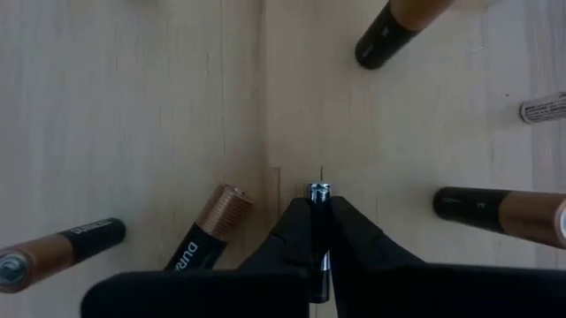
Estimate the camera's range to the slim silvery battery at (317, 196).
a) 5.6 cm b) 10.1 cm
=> b
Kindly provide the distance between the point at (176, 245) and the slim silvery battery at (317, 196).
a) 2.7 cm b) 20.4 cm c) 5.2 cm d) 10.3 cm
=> c
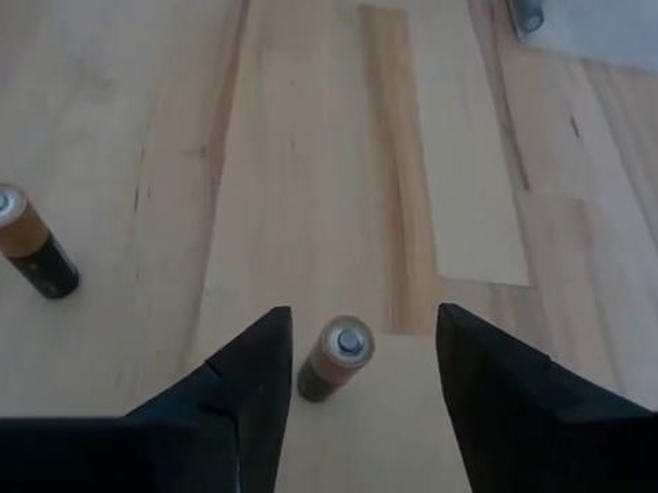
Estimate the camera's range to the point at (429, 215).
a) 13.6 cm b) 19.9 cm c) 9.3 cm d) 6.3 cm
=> b
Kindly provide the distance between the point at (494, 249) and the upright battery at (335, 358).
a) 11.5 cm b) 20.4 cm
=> a
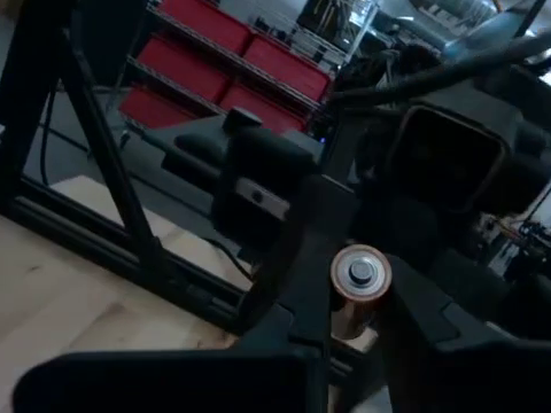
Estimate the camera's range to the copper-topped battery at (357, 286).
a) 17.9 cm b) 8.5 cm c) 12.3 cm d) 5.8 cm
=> b
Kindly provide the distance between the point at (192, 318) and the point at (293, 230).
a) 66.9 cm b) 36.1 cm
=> b
